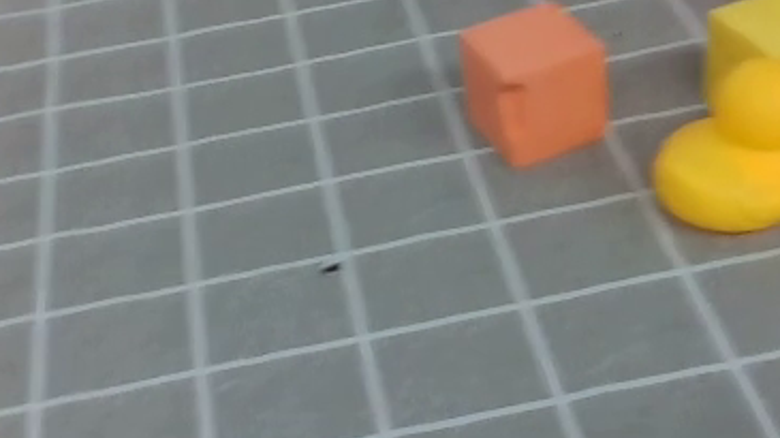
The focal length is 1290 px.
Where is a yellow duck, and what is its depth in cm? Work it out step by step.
Location: (738, 169)
Opposite edges: (737, 67), (737, 231)
Apparent size = 231 - 67 = 164 px
True size ≈ 4.8 cm
Depth = focal length * true size / apparent size = 1290 * 4.8 / 164 = 37.8 cm
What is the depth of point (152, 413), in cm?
36.5
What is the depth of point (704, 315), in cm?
36.6
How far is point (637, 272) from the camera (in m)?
0.383
